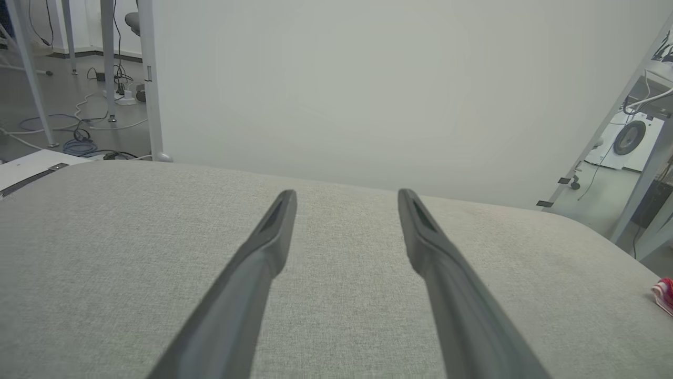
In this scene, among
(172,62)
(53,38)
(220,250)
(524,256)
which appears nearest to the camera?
(220,250)

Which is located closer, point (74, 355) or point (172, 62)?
point (74, 355)

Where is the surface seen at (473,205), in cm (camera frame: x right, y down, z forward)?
(29.0, 5.3, 53.8)

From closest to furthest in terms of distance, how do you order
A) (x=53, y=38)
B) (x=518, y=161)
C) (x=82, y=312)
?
(x=82, y=312) < (x=518, y=161) < (x=53, y=38)

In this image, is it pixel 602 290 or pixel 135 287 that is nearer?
pixel 135 287

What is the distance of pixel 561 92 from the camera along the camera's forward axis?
64.7 cm

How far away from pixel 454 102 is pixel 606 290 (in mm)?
469

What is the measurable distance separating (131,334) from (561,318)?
0.437m

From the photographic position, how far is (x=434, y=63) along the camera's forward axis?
59.2 centimetres

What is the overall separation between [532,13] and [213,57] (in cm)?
71.5

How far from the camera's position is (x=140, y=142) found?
120.9cm

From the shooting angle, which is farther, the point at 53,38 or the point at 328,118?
the point at 53,38

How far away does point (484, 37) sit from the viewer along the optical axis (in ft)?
1.872

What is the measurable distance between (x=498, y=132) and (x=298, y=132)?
1.769 ft

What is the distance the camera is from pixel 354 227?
352 mm

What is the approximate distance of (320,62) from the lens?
1.890 ft

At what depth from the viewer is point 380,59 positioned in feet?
1.904

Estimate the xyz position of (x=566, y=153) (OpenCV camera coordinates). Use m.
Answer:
(0.687, -0.079, 0.744)

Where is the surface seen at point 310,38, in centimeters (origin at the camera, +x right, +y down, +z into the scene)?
(-5.3, -30.6, 55.0)

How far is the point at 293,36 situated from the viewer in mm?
546

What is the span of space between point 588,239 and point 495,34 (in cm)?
48.2

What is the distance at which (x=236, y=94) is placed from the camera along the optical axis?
599 mm

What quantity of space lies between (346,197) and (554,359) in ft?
1.030
